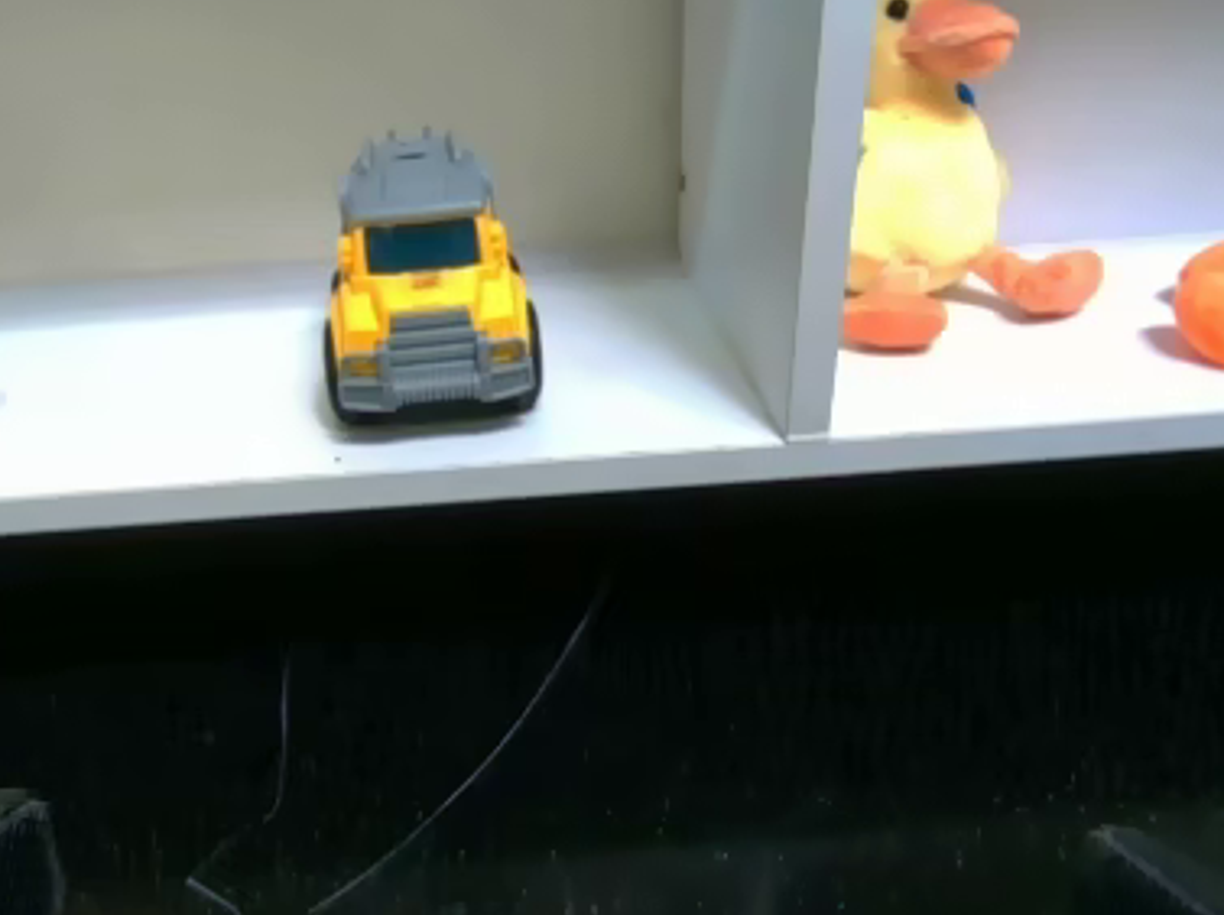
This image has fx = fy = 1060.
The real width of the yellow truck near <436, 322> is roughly 5.8 centimetres.
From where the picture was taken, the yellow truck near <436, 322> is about 29.9 centimetres away.
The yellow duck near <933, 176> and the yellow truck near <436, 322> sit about 17.0 centimetres from each other.
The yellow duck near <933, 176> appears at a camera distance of 33.6 centimetres.
